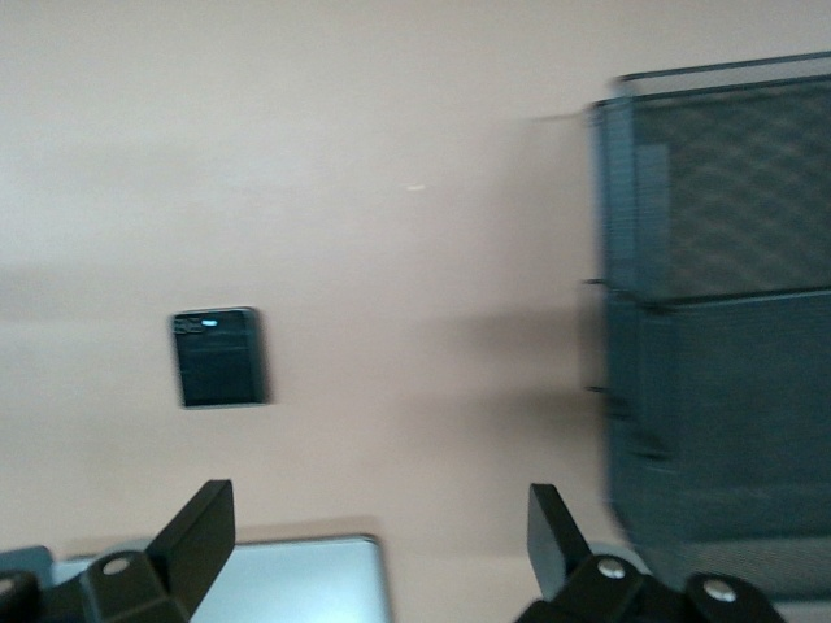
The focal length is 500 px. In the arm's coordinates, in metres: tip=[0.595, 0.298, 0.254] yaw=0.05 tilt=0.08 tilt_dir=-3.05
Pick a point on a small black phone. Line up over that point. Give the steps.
Small black phone: at (217, 343)
Where the gripper would land: (427, 348)
Offset right in the picture ≈ -0.178 m
Offset up in the picture ≈ 0.006 m
Picture right, in the arm's axes = (cos(yaw), sin(yaw)) = (cos(0.05), sin(0.05)) = (0.999, 0.050)
Picture up, in the arm's axes = (-sin(yaw), cos(yaw)) = (-0.050, 0.999)
Move = offset right · picture right + offset up · picture up = -0.178 · (0.999, 0.050) + 0.006 · (-0.050, 0.999) = (-0.178, -0.003) m
New position = tip + move = (0.595, 0.298) + (-0.178, -0.003) = (0.417, 0.295) m
Distance to move = √((-0.178)² + (-0.003)²) = 0.178 m
Already lined up (within 0.02 m)? 0.178 ≥ 0.02, so no
